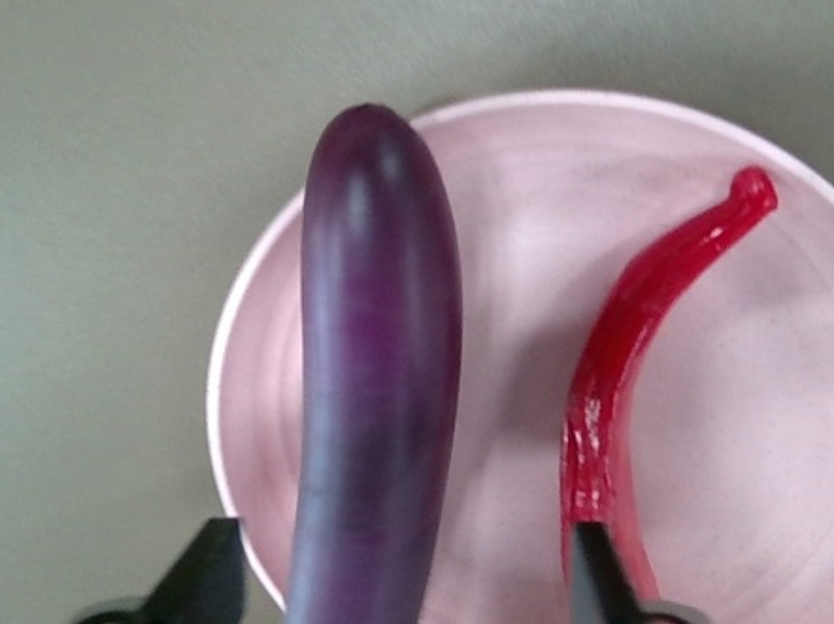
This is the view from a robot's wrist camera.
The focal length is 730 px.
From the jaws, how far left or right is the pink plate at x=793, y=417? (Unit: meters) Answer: Right: 0.104 m.
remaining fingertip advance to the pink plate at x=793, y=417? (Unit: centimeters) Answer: 3.9 cm.
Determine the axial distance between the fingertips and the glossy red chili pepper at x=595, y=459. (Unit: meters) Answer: 0.038 m.
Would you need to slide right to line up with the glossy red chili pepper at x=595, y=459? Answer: Yes.
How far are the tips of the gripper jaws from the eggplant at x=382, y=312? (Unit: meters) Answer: 0.055 m.
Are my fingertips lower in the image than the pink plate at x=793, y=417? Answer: Yes.
